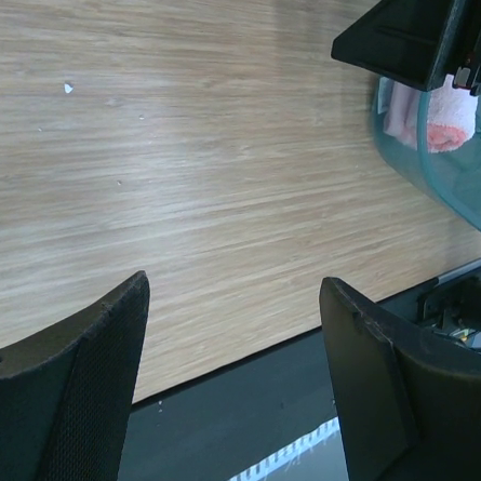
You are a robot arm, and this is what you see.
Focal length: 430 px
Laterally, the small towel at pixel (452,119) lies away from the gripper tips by 0.18 m to the right.
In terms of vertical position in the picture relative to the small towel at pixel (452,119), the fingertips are further down.
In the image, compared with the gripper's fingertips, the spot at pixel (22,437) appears lower.
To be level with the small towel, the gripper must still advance 0.21 m.
